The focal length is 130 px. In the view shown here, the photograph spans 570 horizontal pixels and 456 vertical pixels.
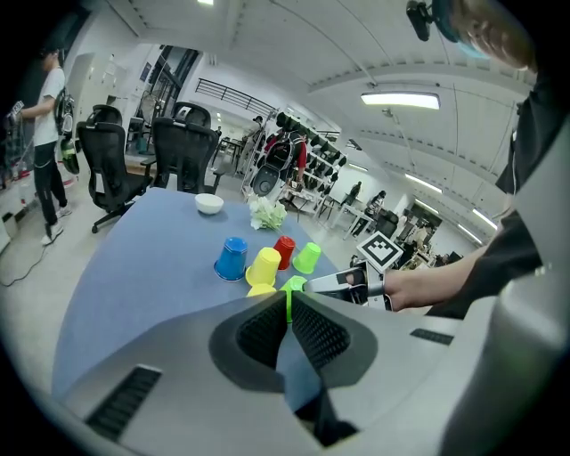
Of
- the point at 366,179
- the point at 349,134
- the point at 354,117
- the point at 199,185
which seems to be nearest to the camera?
the point at 199,185

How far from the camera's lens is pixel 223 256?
25.6 centimetres

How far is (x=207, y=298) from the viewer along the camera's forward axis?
21.2 cm

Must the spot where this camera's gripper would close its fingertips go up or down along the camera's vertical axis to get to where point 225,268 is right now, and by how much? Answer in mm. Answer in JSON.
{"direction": "down", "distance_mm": 35}

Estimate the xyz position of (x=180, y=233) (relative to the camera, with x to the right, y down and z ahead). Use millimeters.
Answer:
(-293, 19, 307)

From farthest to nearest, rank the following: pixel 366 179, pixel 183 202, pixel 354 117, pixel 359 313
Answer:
1. pixel 366 179
2. pixel 354 117
3. pixel 183 202
4. pixel 359 313

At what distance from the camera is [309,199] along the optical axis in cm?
235.4

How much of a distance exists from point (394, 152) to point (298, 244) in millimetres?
4518

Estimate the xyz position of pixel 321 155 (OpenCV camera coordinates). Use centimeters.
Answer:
(75.2, -164.9, 284.5)

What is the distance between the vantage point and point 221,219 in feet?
1.48

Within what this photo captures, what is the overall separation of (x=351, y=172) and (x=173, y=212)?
5.58 meters

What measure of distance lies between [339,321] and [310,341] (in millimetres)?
39

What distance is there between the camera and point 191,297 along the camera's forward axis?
0.20m

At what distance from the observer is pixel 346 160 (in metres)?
3.09

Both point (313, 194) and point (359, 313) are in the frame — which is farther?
point (313, 194)

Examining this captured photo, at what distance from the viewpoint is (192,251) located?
0.28 m

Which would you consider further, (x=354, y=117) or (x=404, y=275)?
(x=354, y=117)

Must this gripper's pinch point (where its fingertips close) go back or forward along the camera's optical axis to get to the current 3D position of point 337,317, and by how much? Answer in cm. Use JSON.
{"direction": "back", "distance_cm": 4.6}

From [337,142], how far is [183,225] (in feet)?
13.83

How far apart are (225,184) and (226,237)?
9.645 feet

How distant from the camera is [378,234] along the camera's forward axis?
232mm

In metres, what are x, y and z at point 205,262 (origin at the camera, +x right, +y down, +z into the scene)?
(-0.193, 0.083, 0.277)

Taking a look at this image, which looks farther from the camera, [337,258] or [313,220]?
[313,220]

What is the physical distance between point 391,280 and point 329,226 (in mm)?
3532

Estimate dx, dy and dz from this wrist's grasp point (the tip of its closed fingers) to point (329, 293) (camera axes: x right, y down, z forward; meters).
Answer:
(0.062, 0.062, 0.102)

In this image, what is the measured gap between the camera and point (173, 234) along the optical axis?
29.0 centimetres

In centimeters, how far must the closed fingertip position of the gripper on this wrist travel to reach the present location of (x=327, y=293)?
13.4
